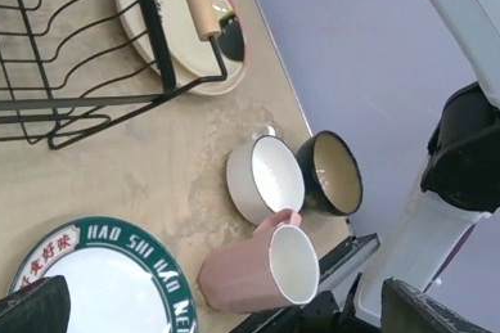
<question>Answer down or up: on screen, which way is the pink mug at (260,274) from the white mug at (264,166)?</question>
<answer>down</answer>
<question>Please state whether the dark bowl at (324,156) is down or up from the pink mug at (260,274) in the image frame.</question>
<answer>up</answer>
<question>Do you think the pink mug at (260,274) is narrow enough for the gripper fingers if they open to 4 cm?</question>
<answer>no</answer>
